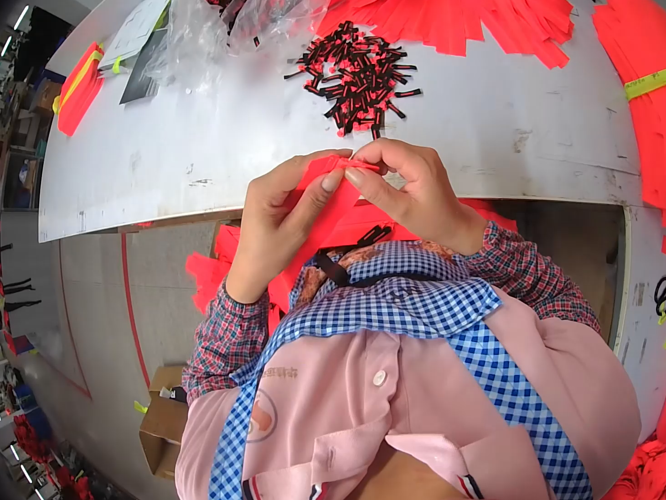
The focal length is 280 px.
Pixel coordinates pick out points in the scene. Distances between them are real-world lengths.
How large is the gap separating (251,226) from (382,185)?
0.372 ft

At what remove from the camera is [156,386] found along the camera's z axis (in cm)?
126.4

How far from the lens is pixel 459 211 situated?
240 millimetres

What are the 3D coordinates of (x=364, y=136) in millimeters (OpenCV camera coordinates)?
(53, -198, 463)

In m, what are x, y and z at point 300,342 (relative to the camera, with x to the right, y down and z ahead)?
(-0.026, 0.072, 0.210)

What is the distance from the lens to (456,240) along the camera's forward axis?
0.819 feet

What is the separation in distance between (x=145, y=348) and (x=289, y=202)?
1908 millimetres

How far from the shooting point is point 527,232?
2.915 ft

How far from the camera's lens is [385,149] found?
0.210 metres

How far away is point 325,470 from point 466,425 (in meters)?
0.087

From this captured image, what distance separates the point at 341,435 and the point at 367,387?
0.050 m

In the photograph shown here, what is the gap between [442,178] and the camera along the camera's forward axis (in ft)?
0.716

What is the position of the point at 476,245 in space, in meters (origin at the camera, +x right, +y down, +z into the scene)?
(0.141, -0.005, 0.251)

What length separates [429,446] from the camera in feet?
0.351

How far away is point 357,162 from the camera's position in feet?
0.720

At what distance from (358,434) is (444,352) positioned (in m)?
0.095

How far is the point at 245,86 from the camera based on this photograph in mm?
507

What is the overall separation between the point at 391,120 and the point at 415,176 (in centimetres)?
30.1
